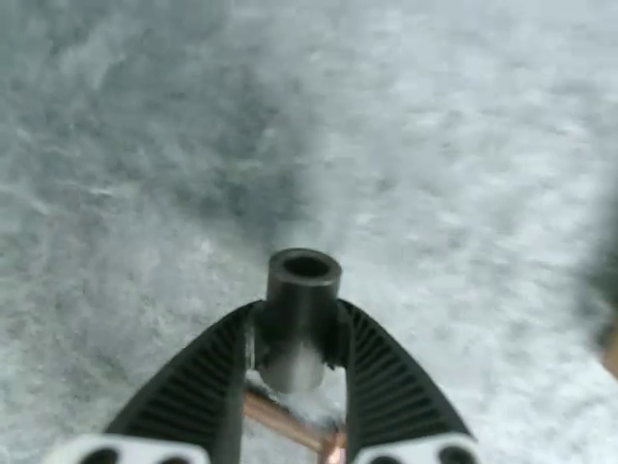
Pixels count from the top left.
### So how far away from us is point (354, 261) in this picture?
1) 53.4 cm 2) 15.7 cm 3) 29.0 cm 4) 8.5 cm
2) 15.7 cm

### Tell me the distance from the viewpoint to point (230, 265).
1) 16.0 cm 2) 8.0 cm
1) 16.0 cm

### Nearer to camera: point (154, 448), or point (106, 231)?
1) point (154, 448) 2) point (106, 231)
1) point (154, 448)

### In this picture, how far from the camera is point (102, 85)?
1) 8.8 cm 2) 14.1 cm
2) 14.1 cm

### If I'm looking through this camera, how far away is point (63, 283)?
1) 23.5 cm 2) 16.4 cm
2) 16.4 cm

